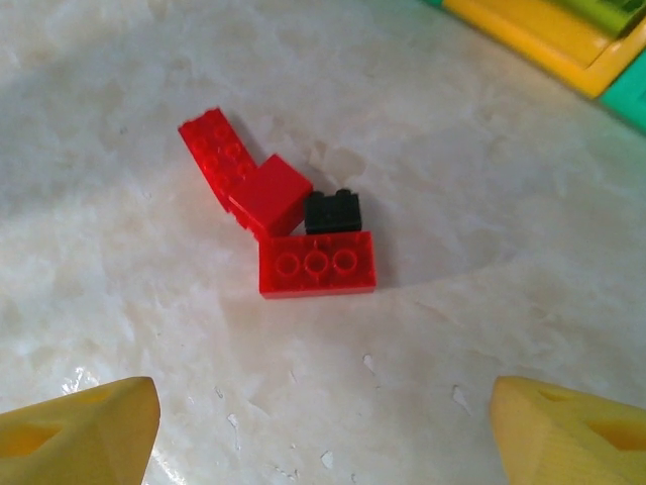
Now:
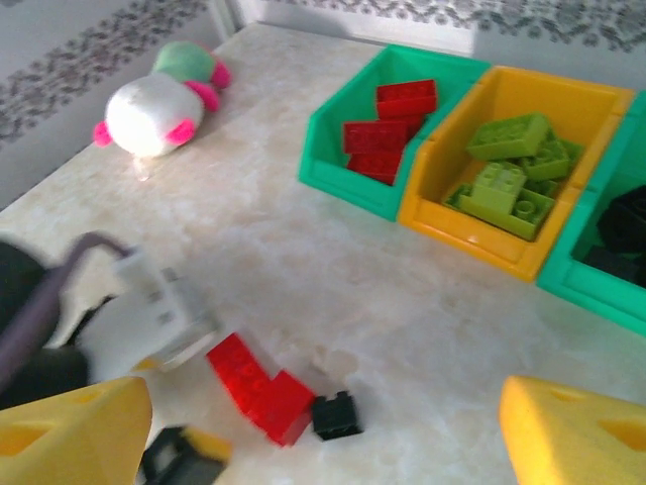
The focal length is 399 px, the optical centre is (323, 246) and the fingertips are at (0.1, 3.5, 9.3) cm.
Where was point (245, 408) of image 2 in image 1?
[224, 192]
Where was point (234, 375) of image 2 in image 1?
[213, 154]
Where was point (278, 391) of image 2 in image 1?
[265, 180]
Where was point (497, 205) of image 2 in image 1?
out of view
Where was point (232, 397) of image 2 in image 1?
[208, 178]
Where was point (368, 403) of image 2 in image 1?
[372, 209]
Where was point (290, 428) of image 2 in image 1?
[276, 222]
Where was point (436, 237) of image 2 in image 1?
[483, 33]
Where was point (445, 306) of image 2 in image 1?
[479, 119]
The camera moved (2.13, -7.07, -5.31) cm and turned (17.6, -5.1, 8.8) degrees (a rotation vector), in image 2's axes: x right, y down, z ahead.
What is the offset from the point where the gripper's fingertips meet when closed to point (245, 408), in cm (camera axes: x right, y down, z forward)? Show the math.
In image 1: (224, 192)
Lens distortion: small
Corrected for the turn = (224, 192) rotated by (-17.6, 5.1, -8.8) degrees = (263, 328)
Disparity in y = 328 - 408 = -80 px
Pixels from centre = 328 - 246 = 82 px
Depth = (focal length * move down - pixels from centre * move ahead) / disparity = (399 * (-7.07) - 82 * (-5.31)) / (-80) = (-2820.93 - (-435.42)) / (-80) = -2385.51 / (-80) = 29.8 cm
Right of the camera = (x - centre x) * depth / focal length = (245 - 323) * 29.8 / 399 = -5.8 cm
Down from the camera = (y - centre y) * depth / focal length = (408 - 246) * 29.8 / 399 = 12.1 cm
From the fingertips = (right, down, depth) - fingertips = (-5.8, 12.1, 29.8) - (0.1, 3.5, 9.3) = (-5.9, 8.6, 20.5) cm
Would closing now pinch that exact spot? no
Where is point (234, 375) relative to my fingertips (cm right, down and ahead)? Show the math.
In image 1: (213, 154)
Lens distortion: small
Corrected for the turn = (213, 154) rotated by (-17.6, 5.1, -8.8) degrees = (249, 293)
Disparity in y = 293 - 375 = -82 px
Pixels from centre = 293 - 246 = 47 px
Depth = (focal length * move down - pixels from centre * move ahead) / disparity = (399 * (-7.07) - 47 * (-5.31)) / (-82) = (-2820.93 - (-249.57)) / (-82) = -2571.36 / (-82) = 31.4 cm
Right of the camera = (x - centre x) * depth / focal length = (234 - 323) * 31.4 / 399 = -7.0 cm
Down from the camera = (y - centre y) * depth / focal length = (375 - 246) * 31.4 / 399 = 10.2 cm
From the fingertips = (right, down, depth) - fingertips = (-7.0, 10.2, 31.4) - (0.1, 3.5, 9.3) = (-7.1, 6.7, 22.1) cm
Would closing now pinch that exact spot? no
